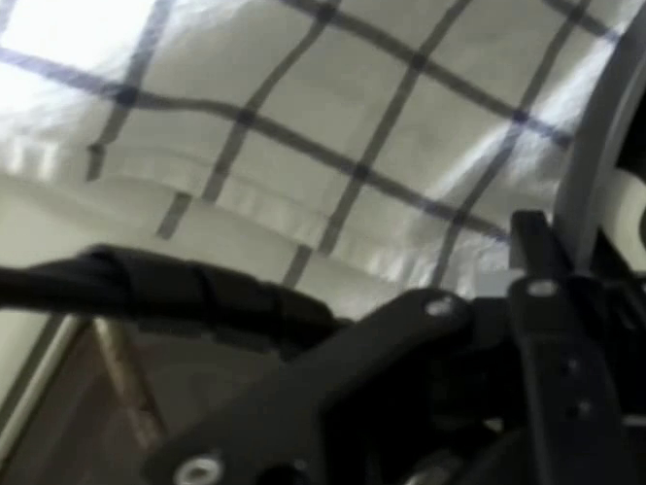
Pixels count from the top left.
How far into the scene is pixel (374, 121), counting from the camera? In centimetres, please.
Close to 21.4 cm.

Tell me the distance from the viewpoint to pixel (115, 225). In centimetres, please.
Estimated at 21.0 cm.

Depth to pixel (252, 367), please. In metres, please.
I'd estimate 0.230 m.

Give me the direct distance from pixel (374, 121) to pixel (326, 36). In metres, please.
It's about 0.031 m.

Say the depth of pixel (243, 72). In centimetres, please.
Roughly 19.3 cm.

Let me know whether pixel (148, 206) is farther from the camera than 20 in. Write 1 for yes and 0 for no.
0

